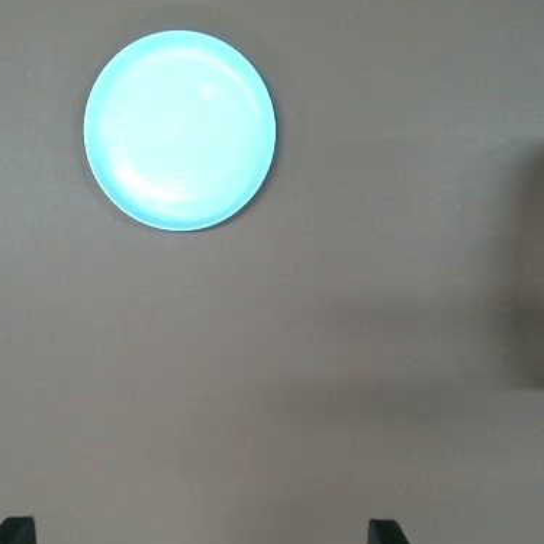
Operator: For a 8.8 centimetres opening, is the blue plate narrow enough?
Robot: no
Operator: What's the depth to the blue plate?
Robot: About 55.1 centimetres.
